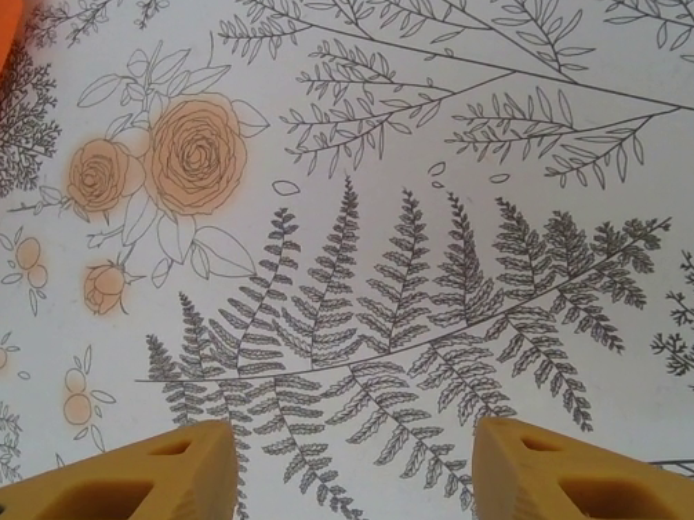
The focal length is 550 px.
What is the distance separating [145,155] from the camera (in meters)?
0.184

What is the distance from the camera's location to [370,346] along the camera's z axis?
155 mm

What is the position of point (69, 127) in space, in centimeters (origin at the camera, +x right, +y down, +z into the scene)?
(-10.1, -4.8, 19.7)

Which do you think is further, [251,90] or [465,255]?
[251,90]

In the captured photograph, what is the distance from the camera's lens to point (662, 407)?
0.128 m

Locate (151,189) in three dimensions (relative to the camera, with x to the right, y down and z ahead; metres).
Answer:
(-0.066, -0.024, 0.183)

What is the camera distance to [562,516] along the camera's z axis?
0.062 m

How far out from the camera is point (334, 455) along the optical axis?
0.158 metres

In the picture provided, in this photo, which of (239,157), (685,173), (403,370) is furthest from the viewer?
(239,157)

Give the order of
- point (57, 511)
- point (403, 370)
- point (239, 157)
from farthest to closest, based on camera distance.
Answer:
point (239, 157) → point (403, 370) → point (57, 511)

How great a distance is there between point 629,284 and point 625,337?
0.042ft

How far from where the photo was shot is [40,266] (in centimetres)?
20.1

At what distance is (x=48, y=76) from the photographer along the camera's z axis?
0.201m

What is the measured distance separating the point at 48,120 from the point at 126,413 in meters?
0.111

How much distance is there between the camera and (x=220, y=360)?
17.2 cm

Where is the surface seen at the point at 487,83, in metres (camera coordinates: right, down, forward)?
(0.038, -0.047, 0.144)

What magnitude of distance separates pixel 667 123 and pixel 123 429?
18.7cm

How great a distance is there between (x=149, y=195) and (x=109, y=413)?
7.6 cm

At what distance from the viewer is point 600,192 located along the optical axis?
13.4 cm

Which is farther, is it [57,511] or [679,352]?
[679,352]

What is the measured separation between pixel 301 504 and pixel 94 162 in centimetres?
13.5

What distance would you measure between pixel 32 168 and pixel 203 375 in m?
0.106
